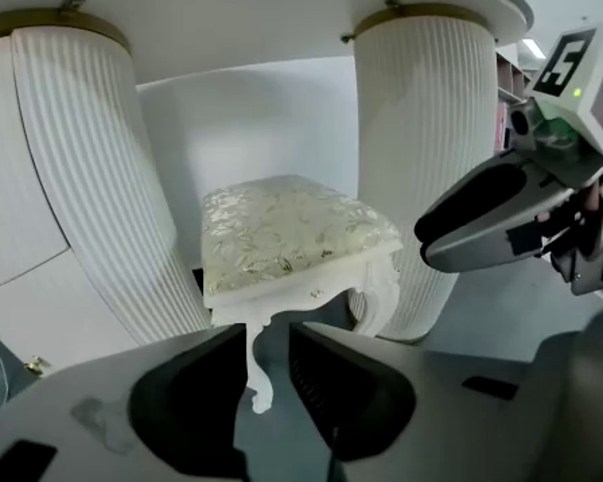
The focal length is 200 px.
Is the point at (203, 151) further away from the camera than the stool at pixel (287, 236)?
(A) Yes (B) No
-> A
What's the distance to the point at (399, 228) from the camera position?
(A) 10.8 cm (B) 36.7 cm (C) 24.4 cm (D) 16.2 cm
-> B
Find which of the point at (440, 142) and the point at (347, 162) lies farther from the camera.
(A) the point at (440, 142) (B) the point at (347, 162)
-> B
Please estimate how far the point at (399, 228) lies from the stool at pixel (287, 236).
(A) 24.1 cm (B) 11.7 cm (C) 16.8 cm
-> A
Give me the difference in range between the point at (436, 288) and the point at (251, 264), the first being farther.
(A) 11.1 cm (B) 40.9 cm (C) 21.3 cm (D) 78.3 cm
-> C
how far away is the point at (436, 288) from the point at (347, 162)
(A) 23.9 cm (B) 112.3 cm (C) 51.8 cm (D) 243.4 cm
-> C
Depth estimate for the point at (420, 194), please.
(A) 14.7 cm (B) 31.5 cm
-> B
